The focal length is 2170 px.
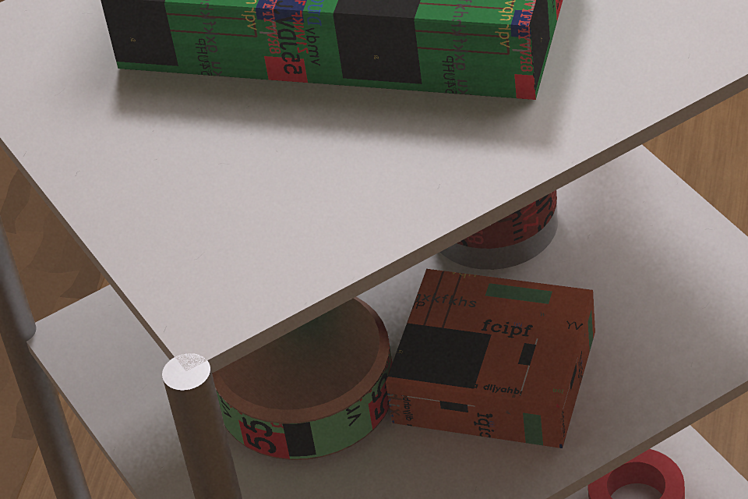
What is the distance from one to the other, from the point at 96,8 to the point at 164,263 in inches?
6.54

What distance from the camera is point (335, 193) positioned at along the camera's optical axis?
0.852m

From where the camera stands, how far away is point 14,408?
2225mm

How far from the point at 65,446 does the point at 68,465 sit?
1.5 cm

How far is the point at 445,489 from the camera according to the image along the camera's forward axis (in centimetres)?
98.4

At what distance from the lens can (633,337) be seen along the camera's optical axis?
1.036 metres

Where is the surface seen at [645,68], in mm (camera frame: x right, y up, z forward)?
(111, 74, 884)

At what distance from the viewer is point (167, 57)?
0.907 meters

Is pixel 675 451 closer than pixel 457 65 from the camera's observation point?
No

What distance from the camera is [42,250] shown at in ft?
7.827

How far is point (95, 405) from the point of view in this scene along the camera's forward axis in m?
1.043

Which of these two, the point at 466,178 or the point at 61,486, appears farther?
the point at 61,486

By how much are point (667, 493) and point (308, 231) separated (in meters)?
0.415

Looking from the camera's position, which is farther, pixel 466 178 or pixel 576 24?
pixel 576 24

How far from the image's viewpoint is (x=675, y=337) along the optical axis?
3.390 ft

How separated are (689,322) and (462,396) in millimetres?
127

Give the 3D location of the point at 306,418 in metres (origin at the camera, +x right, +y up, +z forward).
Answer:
(-0.030, -0.076, 0.981)

